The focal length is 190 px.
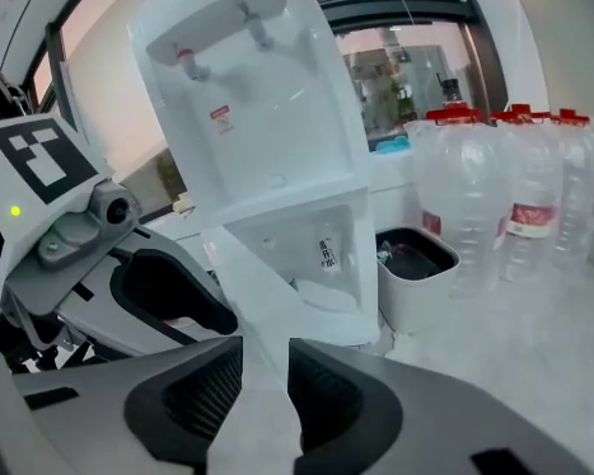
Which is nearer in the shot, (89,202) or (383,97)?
(89,202)

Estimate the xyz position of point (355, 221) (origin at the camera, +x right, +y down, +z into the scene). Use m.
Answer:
(0.106, -0.029, 0.346)

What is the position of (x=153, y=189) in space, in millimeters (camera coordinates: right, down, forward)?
(-1060, -377, 1178)

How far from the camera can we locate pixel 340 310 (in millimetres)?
476

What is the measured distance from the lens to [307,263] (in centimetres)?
50.9

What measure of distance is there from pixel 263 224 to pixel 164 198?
1.257 metres

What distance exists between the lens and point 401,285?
0.378 meters

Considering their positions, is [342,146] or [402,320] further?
[402,320]

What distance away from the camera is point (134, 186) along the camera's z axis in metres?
1.128

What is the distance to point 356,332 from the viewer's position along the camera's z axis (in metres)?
0.443

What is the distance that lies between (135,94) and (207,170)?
1.218 m

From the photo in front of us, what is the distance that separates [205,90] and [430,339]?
0.707 meters

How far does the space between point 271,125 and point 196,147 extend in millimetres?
131

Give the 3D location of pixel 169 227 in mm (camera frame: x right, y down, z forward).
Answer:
(-574, -50, 755)

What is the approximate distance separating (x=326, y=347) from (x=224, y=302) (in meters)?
0.086

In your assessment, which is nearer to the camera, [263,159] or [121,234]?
[121,234]

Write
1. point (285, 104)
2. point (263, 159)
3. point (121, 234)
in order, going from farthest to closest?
point (263, 159), point (285, 104), point (121, 234)

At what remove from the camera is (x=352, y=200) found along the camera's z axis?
328 millimetres

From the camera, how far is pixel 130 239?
107 millimetres

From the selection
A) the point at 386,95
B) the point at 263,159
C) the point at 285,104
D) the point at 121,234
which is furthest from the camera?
the point at 386,95

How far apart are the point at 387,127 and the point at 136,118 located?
4.844 feet

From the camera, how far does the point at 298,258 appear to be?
494 mm

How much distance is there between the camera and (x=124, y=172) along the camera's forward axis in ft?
3.335
